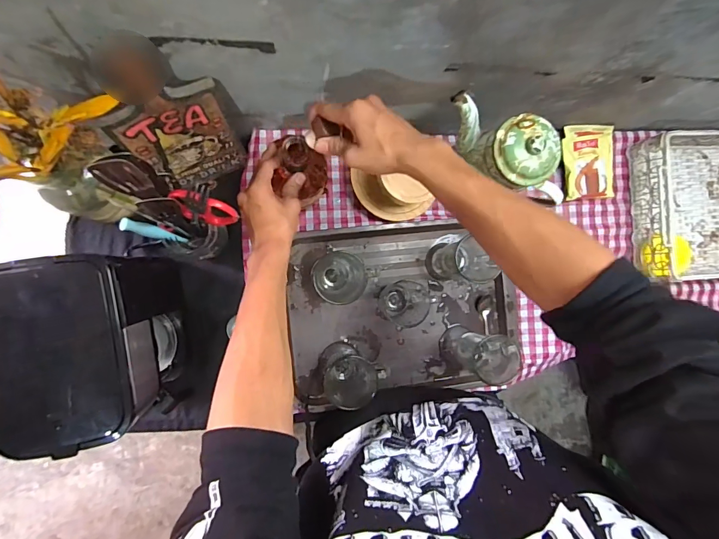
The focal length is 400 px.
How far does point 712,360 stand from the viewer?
0.235 metres

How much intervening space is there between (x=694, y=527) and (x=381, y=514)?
0.185m

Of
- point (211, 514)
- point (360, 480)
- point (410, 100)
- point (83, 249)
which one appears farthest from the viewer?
point (83, 249)

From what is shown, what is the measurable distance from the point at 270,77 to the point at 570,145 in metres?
0.514

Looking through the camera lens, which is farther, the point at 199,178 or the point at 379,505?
the point at 199,178

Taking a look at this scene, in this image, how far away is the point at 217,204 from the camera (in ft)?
1.465

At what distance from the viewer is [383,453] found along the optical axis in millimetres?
376

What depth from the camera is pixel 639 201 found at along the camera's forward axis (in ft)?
2.343

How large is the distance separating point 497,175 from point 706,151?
509 mm

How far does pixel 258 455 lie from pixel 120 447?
1.195m

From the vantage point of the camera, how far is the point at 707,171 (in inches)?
29.55

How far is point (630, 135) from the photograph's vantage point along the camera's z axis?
0.724 m

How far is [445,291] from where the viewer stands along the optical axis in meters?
0.717

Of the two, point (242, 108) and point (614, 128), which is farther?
point (614, 128)

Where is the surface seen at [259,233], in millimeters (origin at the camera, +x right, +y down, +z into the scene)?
(-121, -44, 479)

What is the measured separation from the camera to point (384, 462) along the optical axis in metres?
0.364

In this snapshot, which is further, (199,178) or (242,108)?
(199,178)

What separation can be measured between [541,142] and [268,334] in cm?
41.5

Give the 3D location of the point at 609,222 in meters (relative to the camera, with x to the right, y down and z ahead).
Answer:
(0.457, -0.085, 0.728)

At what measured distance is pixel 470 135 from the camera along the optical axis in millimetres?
578

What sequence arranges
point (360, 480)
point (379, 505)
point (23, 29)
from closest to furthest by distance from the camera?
1. point (379, 505)
2. point (360, 480)
3. point (23, 29)

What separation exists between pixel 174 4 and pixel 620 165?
74.1 cm

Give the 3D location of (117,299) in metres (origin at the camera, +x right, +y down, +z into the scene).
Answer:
(-0.250, 0.031, 0.412)
